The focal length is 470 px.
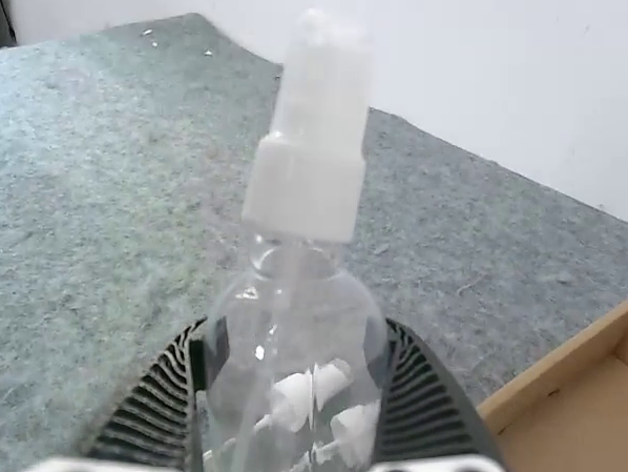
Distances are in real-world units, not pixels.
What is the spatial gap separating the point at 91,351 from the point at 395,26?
35.1cm

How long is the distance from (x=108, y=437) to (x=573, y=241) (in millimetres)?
359

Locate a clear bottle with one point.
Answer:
(294, 293)

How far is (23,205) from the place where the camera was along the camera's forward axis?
324 mm

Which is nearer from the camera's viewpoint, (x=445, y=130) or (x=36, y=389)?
(x=36, y=389)

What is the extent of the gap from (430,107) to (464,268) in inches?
7.07

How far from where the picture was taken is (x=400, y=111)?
1.492ft

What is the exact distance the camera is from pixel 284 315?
0.377ft

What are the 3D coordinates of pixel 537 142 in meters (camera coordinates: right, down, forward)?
(0.187, -0.078, 0.397)

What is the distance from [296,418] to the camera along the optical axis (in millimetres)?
111

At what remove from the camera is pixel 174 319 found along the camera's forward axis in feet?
0.872

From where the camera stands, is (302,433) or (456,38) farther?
(456,38)

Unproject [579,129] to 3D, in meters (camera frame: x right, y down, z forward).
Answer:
(0.210, -0.084, 0.376)

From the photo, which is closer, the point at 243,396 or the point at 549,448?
the point at 243,396

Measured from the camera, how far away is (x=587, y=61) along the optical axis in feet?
1.139

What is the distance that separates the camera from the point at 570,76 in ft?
1.174

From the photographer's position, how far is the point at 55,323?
258 mm

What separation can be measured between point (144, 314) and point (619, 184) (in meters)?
0.368
